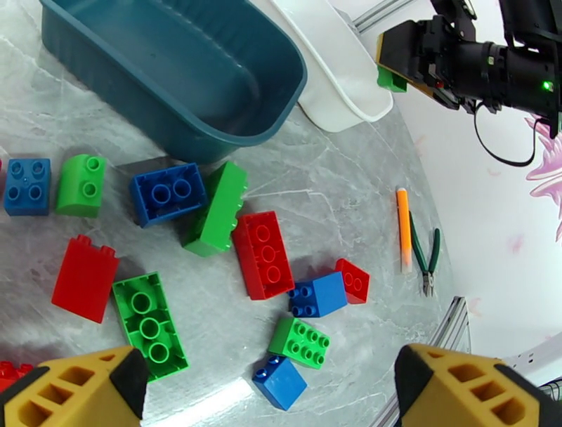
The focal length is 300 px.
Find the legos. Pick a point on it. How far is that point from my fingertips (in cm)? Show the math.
Where the fingertips would meet: pixel (279, 364), depth ≈ 9.0 cm
Legos: pixel (264, 253), depth ≈ 23.0 cm
Ahead = object depth − fingertip depth = 23.0 − 9.0 = 14.0 cm
Right of the fingertips ≈ -0.8 cm
Down from the fingertips ≈ -2.3 cm
Distance = √(ahead² + right² + down²) = √(14.0² + (-0.8)² + (-2.3)²) = 14.2 cm
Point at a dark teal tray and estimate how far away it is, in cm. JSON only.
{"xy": [175, 140], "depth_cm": 18.7}
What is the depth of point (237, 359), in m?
0.21
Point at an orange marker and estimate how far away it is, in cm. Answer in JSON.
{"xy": [404, 228], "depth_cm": 40.4}
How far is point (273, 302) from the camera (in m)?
0.24
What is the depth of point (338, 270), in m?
0.28
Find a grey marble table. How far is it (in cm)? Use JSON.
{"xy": [337, 182], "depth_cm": 33.7}
